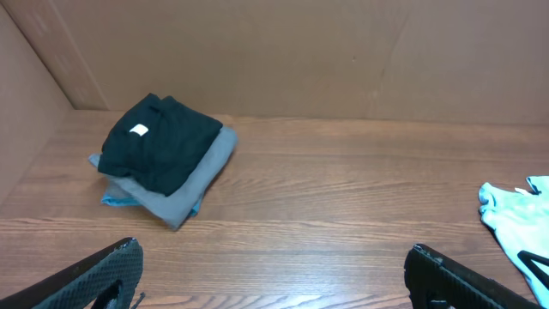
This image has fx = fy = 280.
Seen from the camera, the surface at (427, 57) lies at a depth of 30 inches.
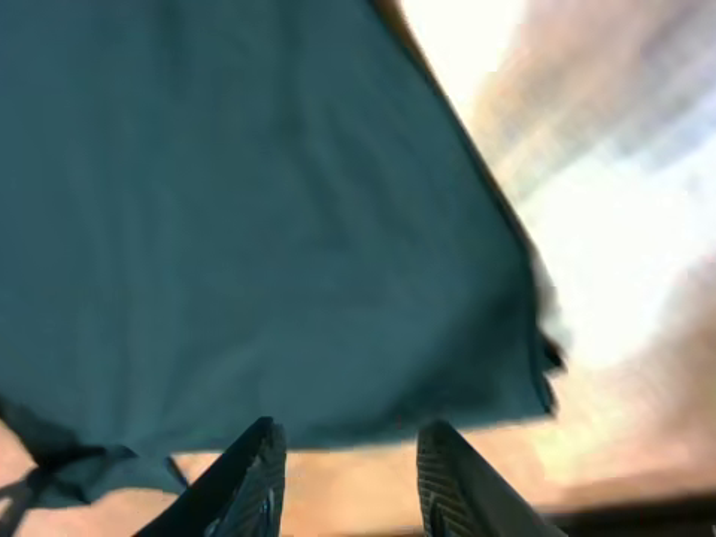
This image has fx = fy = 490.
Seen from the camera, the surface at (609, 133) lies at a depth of 6 inches.
